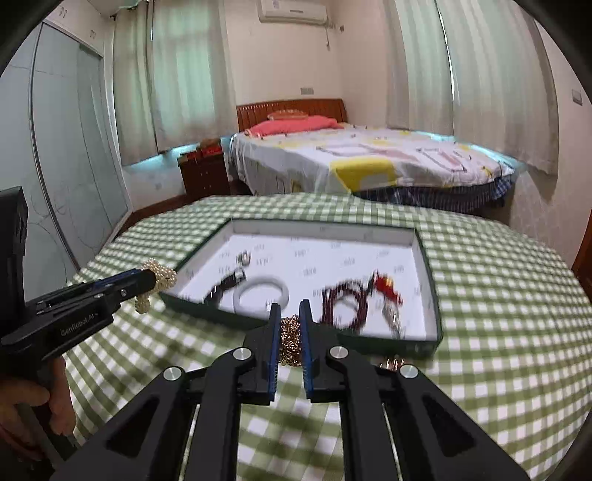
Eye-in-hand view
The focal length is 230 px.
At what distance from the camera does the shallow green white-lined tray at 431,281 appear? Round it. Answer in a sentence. The camera is 22 cm from the shallow green white-lined tray at 431,281.
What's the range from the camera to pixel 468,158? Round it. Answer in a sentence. That's 88 cm.
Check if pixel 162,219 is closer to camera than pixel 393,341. No.
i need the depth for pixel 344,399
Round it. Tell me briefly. Roughly 7 cm from the viewpoint.
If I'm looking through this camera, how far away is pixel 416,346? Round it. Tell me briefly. 17 cm from the camera.
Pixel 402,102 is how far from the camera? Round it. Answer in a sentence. It's 152 cm away.
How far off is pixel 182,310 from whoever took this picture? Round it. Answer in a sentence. I'd say 26 cm.
